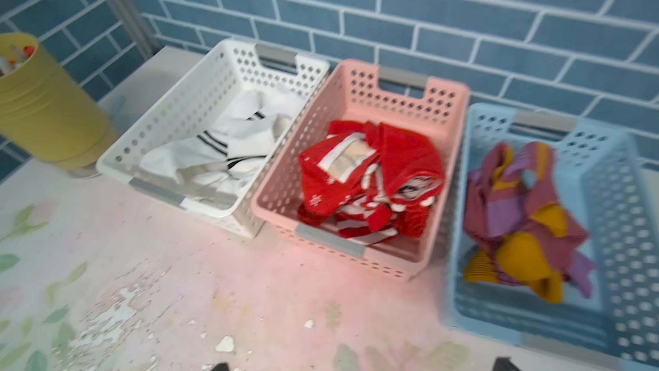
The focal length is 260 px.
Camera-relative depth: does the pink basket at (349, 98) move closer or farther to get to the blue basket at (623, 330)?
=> Closer
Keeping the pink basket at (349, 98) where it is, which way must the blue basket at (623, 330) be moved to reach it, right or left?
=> Left
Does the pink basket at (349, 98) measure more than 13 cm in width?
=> Yes
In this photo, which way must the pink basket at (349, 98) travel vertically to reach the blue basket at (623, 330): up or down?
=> Down
